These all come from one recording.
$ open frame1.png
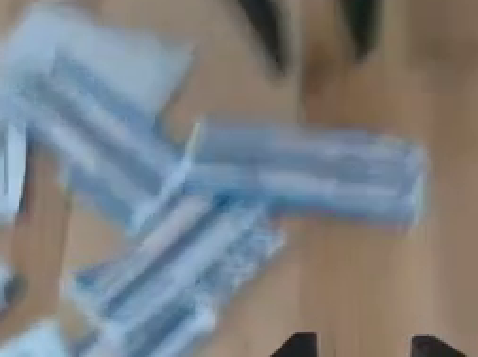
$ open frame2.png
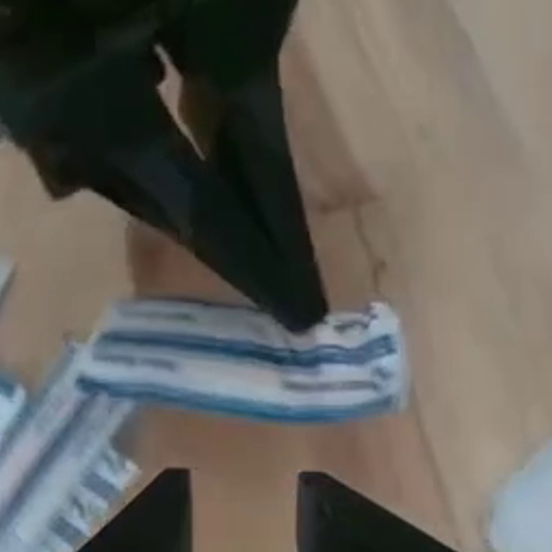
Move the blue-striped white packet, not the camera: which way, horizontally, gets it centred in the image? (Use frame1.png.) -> left
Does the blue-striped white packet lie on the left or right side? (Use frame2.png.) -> left
